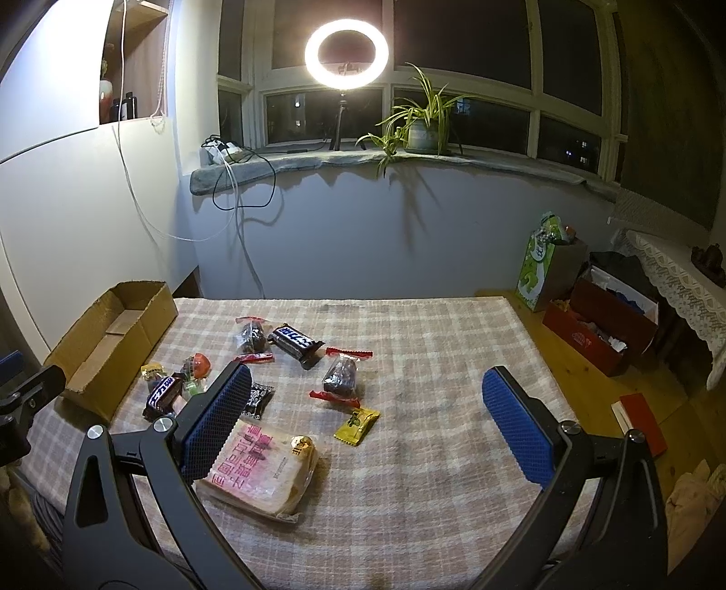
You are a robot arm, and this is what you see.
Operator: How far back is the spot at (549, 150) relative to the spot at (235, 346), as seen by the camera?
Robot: 94.1 centimetres
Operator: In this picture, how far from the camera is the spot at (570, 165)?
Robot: 133.9 centimetres
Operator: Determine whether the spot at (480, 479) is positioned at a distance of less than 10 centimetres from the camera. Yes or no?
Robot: No
